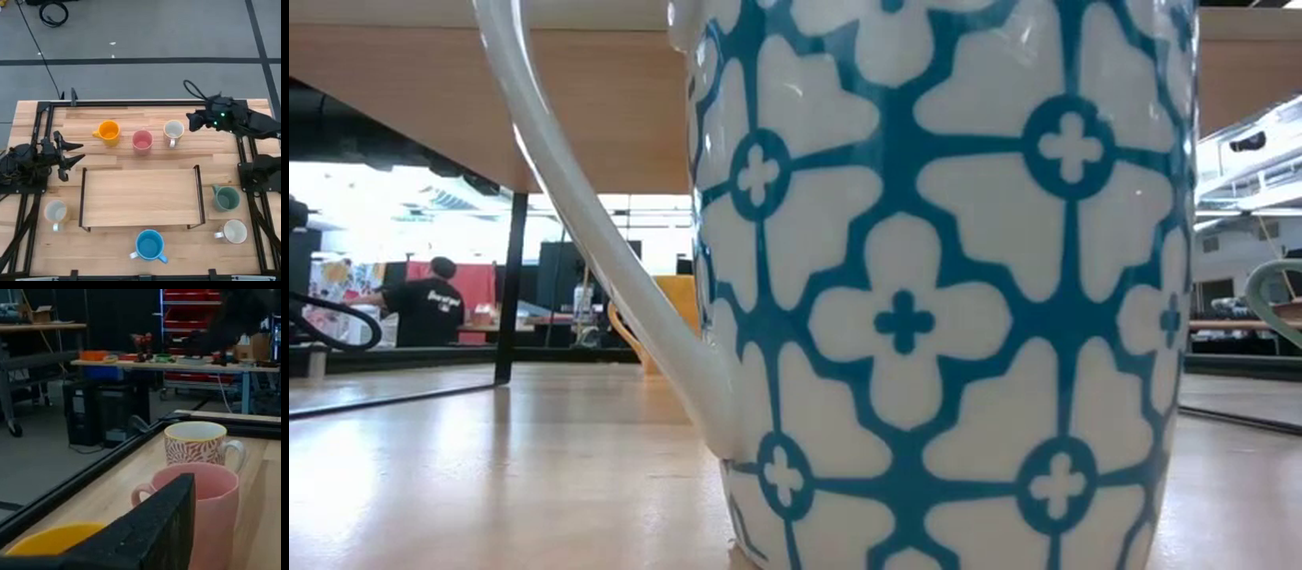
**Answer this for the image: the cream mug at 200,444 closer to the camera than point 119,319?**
yes

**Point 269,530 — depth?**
0.41 m

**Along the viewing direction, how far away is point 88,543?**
0.07 m

